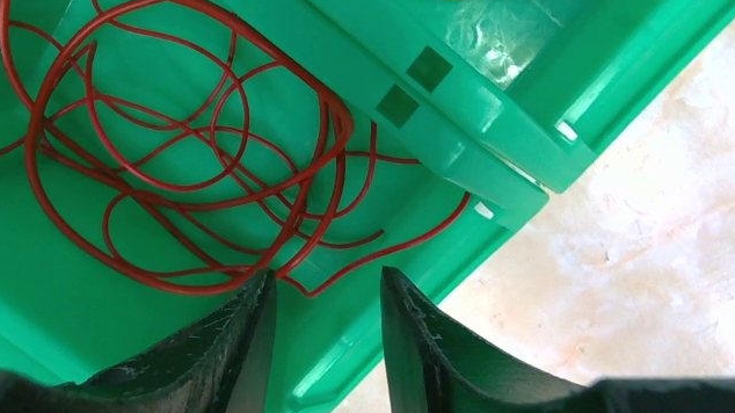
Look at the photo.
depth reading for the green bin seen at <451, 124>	10cm
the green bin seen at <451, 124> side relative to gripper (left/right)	right
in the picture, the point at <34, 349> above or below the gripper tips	below
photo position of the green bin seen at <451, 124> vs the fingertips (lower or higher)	higher
